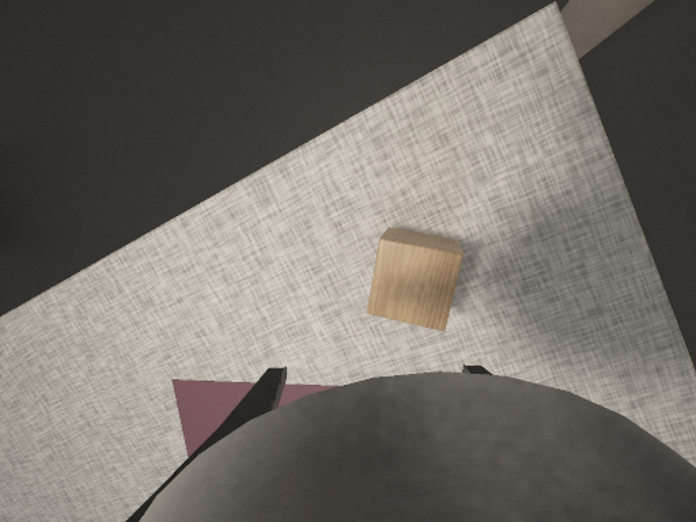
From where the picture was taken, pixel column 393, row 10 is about 96.6 centimetres away.
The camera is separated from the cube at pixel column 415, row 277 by 22.4 centimetres.
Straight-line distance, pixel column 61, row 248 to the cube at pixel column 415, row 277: 160.4 centimetres.
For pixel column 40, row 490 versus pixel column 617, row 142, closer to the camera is pixel column 40, row 490.
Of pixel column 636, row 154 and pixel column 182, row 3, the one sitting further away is pixel column 182, row 3.
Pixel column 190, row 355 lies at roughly 33.6 centimetres from the camera.
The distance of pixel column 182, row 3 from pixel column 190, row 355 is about 117.3 centimetres.
